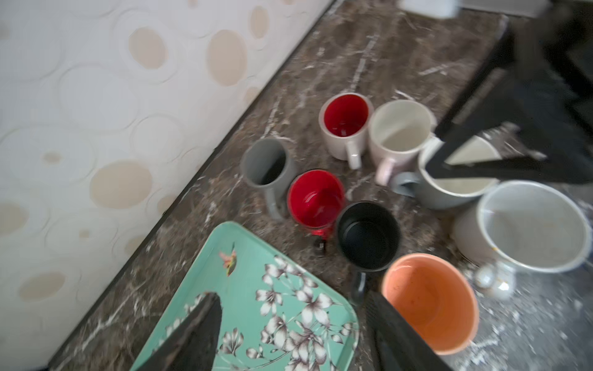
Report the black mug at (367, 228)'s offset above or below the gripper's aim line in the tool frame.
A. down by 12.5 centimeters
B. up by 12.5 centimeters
A.
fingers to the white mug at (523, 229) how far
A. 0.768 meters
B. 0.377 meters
B.
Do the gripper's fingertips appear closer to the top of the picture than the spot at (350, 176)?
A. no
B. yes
A.
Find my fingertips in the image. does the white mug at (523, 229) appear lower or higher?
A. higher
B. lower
A.
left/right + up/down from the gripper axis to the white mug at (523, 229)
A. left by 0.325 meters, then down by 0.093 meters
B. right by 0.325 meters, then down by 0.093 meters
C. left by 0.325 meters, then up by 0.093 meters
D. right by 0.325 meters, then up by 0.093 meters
B.
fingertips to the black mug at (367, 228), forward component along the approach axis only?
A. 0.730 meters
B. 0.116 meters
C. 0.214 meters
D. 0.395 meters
C.
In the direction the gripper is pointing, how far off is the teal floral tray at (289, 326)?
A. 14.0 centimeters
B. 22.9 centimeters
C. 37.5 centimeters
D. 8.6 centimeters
A.
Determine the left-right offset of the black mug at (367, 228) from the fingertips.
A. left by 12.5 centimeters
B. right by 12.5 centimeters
B.
